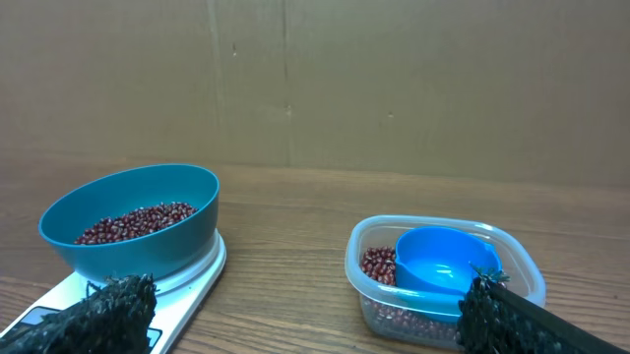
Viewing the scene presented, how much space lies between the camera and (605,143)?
0.521m

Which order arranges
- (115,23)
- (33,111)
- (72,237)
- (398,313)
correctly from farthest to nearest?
(33,111) → (115,23) → (72,237) → (398,313)

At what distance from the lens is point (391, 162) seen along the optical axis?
60.9 cm

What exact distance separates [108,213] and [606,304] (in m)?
0.549

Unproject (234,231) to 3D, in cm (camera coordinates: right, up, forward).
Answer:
(-10.9, -7.9, 44.9)

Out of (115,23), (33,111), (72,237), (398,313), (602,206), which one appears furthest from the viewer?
(33,111)

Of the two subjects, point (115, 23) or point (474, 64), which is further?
point (115, 23)

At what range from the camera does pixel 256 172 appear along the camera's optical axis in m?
0.634

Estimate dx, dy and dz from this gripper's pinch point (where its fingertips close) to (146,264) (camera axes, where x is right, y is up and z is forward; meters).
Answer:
(-0.148, -0.044, 0.187)

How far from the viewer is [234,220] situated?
0.476 meters

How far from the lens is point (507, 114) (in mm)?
535

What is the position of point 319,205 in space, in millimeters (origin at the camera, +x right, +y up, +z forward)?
(11, -47, 514)

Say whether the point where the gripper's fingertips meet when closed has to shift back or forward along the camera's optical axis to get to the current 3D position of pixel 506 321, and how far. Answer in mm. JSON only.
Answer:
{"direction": "back", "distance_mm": 18}

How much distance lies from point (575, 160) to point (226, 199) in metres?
0.598

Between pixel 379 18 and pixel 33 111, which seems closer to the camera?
pixel 379 18

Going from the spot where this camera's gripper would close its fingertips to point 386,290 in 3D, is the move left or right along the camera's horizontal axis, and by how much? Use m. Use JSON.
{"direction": "right", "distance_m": 0.057}

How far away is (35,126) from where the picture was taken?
74.6cm

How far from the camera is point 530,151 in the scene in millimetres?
551

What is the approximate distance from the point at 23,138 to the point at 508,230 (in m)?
1.040

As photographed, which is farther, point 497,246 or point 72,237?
point 72,237

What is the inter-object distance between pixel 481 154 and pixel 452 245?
1.073ft

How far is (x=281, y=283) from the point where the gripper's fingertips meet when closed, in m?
0.278

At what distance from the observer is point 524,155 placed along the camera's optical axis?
55.6 cm

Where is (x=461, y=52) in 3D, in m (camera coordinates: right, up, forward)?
(0.240, 0.199, 0.513)

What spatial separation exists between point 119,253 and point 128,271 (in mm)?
26

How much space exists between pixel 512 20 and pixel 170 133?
65.5 cm

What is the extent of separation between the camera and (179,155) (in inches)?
27.48
